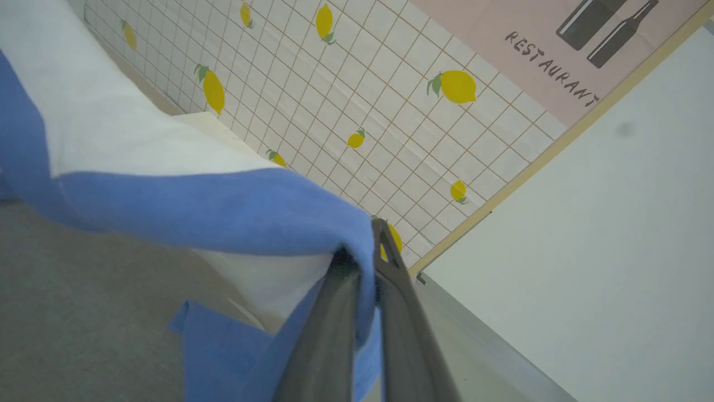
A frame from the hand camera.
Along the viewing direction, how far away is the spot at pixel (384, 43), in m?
0.495 m.
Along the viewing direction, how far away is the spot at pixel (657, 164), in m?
0.543 m.
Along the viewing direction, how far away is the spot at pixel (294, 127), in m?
0.633 m.
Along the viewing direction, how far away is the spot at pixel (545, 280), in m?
0.721 m.
